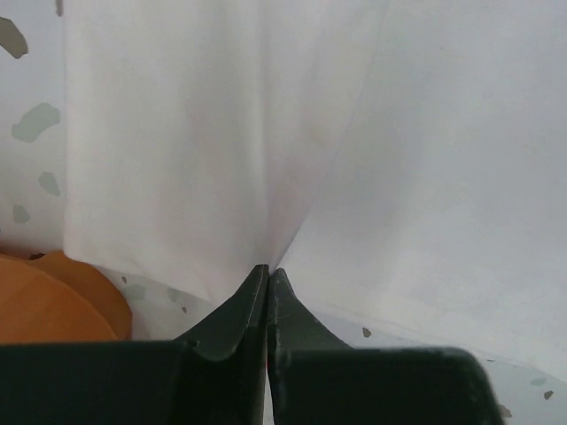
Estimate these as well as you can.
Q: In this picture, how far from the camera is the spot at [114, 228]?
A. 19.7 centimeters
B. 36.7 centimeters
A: A
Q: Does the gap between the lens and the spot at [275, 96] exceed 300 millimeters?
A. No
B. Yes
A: A
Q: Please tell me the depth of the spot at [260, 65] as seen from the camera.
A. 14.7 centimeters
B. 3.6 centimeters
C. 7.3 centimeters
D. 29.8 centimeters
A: A
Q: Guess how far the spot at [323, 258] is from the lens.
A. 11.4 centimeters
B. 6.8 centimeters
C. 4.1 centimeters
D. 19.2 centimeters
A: D
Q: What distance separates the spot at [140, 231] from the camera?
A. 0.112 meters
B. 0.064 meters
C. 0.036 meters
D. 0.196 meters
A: D
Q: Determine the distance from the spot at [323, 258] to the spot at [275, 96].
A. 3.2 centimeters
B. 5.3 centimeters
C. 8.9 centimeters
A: C
